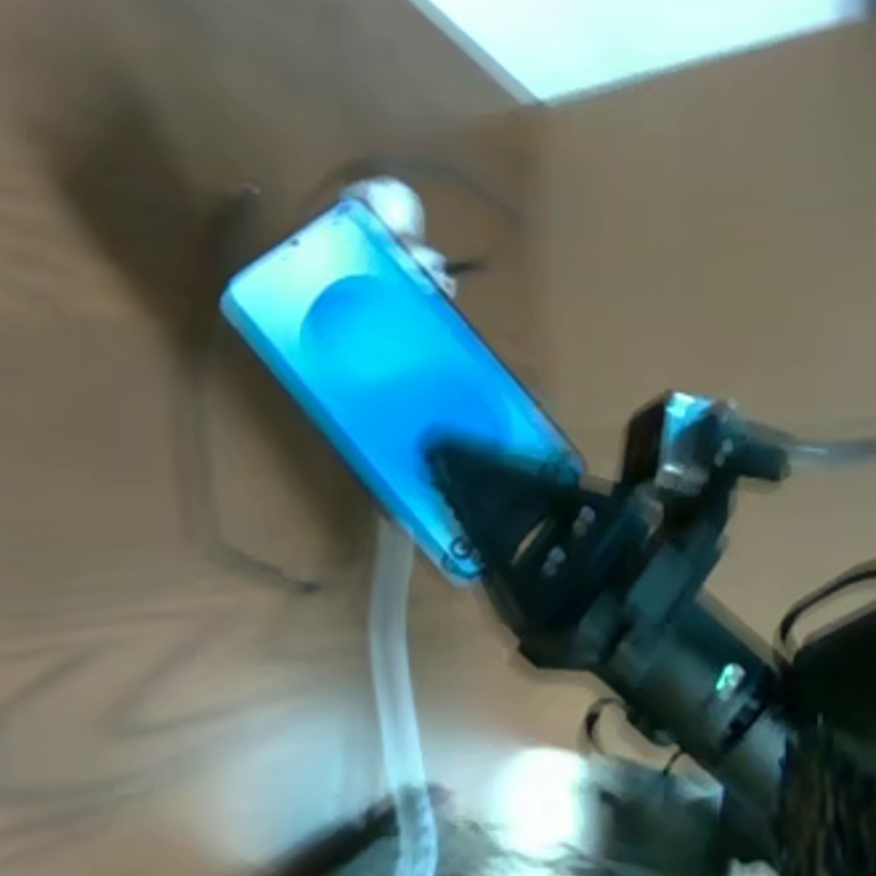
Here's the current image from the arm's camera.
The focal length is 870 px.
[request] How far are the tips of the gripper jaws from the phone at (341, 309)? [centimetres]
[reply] 27.3 centimetres.
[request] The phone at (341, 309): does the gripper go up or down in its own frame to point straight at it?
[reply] Down.
